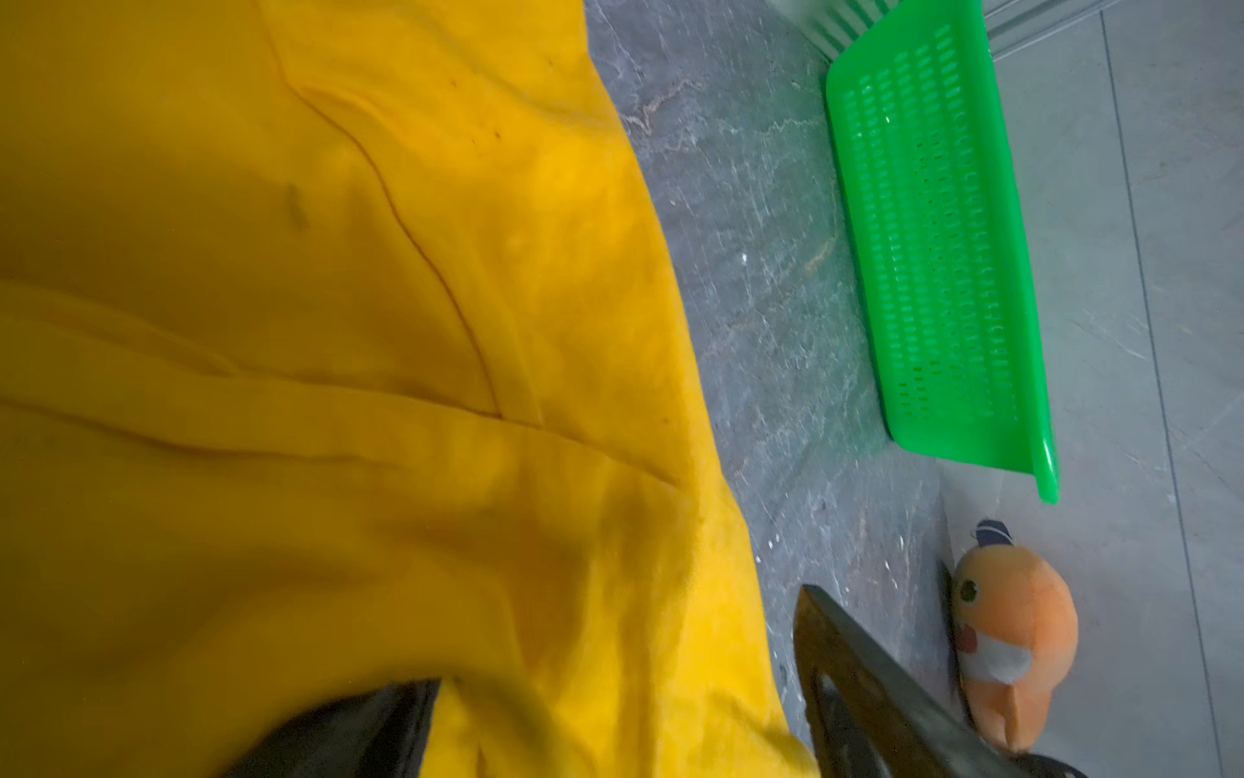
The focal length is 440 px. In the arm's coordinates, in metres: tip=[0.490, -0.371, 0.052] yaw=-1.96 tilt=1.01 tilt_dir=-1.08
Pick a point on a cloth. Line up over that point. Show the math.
Cloth: at (317, 168)
Spot straight below the gripper: (580, 607)
Offset right in the image ≈ -0.063 m
Offset up in the image ≈ 0.085 m
Image right, in the arm's axes = (cos(yaw), sin(yaw)) = (cos(-1.96), sin(-1.96)) = (-0.379, -0.925)
Image up, in the arm's axes = (-sin(yaw), cos(yaw)) = (0.925, -0.379)
Move = offset right × image right + offset up × image up = -0.063 × (-0.379, -0.925) + 0.085 × (0.925, -0.379) = (0.103, 0.026) m
Goal = tip + move = (0.490, -0.371) + (0.103, 0.026) = (0.593, -0.345) m
Length of the move = √(0.103² + 0.026²) = 0.106 m
Lined up already (within 0.02 m)? 0.106 ≥ 0.02, so no
